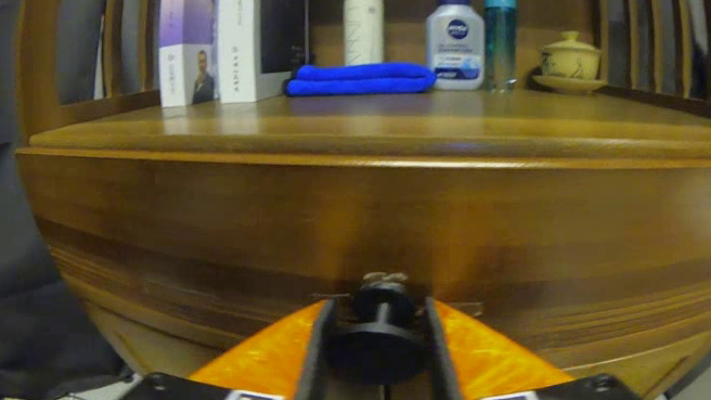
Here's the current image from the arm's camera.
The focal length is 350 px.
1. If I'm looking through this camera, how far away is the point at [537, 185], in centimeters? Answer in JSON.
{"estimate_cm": 12.1}
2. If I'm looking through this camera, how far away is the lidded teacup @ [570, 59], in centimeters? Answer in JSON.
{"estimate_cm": 30.6}
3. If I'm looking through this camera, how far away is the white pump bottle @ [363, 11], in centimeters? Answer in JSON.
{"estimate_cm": 32.3}
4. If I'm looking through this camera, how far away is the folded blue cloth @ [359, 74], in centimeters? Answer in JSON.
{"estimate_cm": 30.1}
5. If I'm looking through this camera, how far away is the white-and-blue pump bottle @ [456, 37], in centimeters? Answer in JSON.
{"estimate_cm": 31.2}
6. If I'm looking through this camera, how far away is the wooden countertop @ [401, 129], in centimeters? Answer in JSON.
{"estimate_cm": 14.9}
